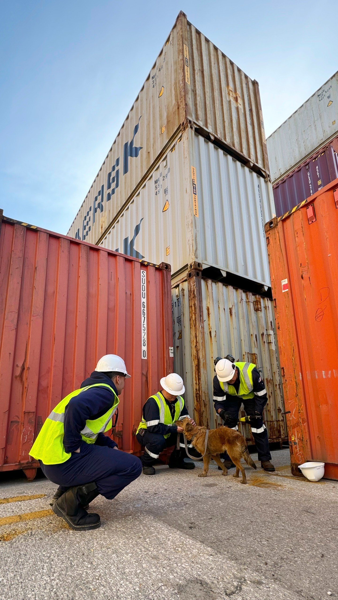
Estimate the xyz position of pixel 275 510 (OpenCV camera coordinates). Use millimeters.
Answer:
(880, 1734, 2807)

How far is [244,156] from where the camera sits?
7.88 m

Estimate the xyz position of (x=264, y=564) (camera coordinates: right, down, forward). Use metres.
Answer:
(0.53, 1.48, 1.90)

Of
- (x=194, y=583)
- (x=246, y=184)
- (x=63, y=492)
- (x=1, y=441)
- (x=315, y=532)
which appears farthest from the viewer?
(x=246, y=184)

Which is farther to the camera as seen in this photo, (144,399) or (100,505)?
(144,399)

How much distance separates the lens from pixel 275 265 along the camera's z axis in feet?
15.3

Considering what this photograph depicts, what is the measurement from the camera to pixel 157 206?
7.60 metres

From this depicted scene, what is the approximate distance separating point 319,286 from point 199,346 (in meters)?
2.25

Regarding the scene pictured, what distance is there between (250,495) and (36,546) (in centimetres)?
200

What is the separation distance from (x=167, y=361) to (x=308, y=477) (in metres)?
2.47

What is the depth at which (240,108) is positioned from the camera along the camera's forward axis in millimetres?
8539

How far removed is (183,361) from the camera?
6.12m

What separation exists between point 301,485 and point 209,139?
6584 millimetres

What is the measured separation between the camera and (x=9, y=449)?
3873 millimetres

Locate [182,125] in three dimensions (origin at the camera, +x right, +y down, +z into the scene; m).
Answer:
(0.28, -3.57, 6.99)

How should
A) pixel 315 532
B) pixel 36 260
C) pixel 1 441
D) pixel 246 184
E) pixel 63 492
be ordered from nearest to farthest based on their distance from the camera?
pixel 315 532 < pixel 63 492 < pixel 1 441 < pixel 36 260 < pixel 246 184

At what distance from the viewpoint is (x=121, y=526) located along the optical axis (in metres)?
2.52

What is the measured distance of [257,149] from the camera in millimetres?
8492

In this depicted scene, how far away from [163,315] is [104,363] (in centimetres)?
281

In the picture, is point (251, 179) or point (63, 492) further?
point (251, 179)

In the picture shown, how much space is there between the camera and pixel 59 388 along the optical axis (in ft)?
14.1

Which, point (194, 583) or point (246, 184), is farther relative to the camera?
point (246, 184)

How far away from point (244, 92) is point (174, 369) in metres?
7.36
